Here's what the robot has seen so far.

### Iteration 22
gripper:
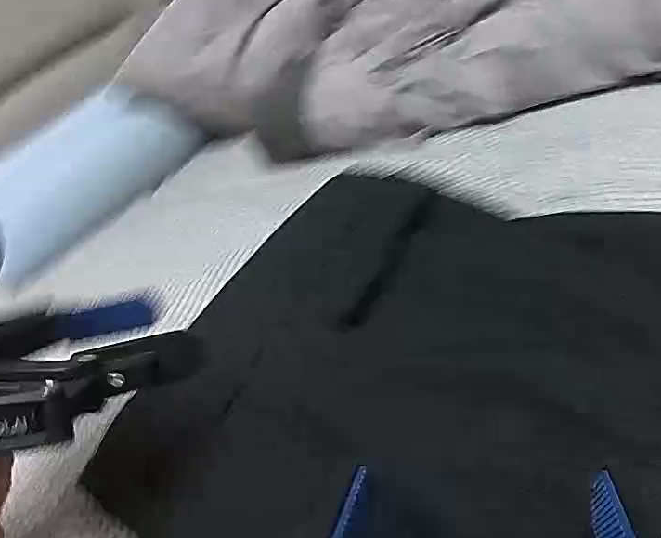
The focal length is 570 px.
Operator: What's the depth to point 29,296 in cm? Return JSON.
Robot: {"answer_cm": 69.6}
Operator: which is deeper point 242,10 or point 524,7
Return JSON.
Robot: {"answer": "point 242,10"}
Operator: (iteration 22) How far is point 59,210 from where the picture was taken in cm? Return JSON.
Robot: {"answer_cm": 77.0}

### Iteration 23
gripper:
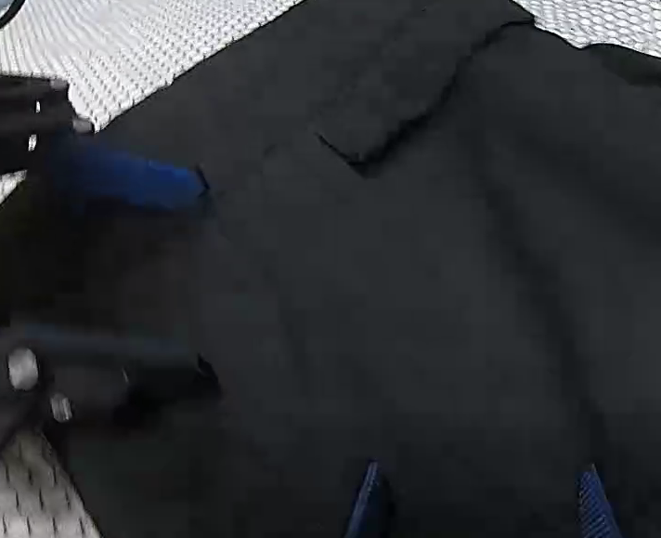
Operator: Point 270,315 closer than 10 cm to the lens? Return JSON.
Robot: {"answer": false}
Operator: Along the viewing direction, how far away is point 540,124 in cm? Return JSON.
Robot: {"answer_cm": 19.8}
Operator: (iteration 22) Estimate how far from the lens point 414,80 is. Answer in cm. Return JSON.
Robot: {"answer_cm": 60.9}
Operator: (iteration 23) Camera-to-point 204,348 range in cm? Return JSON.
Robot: {"answer_cm": 17.2}
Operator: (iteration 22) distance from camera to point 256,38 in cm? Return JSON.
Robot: {"answer_cm": 80.3}
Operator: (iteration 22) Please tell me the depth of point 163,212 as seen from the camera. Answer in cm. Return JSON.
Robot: {"answer_cm": 72.7}
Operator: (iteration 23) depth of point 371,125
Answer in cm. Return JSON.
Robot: {"answer_cm": 21.7}
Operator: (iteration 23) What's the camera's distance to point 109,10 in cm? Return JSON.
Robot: {"answer_cm": 47.9}
